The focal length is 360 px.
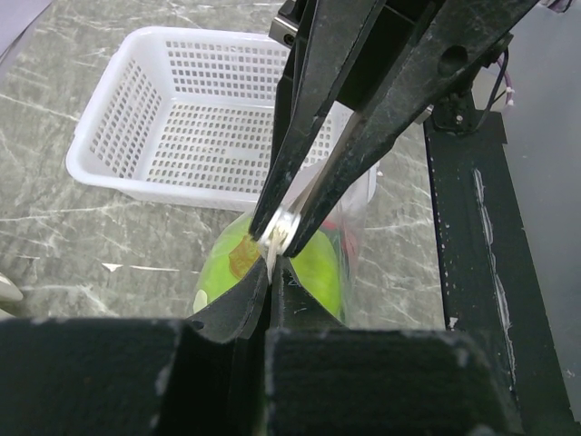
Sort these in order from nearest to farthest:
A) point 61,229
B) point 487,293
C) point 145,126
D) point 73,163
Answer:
point 73,163, point 487,293, point 61,229, point 145,126

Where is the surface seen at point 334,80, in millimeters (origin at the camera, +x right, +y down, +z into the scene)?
(14, -42, 106)

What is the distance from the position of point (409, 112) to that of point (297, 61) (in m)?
0.056

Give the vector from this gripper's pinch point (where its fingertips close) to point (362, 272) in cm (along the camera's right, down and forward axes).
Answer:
(9.9, 4.8, 30.2)

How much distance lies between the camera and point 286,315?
0.084 m

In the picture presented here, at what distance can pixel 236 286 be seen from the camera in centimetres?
10.5

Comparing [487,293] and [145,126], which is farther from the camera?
[145,126]

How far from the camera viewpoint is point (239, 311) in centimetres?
8.6

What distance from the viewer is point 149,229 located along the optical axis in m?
0.472

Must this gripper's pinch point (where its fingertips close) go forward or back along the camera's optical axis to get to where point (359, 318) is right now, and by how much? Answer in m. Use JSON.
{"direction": "forward", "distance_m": 0.276}

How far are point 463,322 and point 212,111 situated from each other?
0.462 meters

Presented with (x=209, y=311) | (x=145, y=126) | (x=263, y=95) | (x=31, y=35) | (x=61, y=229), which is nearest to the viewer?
(x=209, y=311)

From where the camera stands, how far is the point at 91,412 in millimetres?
29

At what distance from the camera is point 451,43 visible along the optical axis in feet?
0.319

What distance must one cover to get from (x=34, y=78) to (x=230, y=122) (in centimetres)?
35.2

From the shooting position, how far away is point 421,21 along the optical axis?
0.099 m

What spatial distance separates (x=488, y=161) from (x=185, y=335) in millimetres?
588

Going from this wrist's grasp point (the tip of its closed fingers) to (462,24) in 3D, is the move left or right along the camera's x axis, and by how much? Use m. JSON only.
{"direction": "right", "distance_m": 0.053}

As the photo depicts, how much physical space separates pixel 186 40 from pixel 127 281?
1.111ft

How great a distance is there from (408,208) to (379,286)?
0.406 feet

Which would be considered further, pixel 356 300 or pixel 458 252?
pixel 458 252

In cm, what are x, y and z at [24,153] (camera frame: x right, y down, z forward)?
(-39.5, -10.0, 52.3)

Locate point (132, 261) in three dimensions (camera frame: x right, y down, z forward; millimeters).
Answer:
(-199, 52, 451)

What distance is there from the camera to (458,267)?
454mm

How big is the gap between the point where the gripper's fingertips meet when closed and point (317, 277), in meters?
0.030

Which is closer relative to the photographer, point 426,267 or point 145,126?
point 426,267

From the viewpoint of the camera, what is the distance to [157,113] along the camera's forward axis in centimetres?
54.0
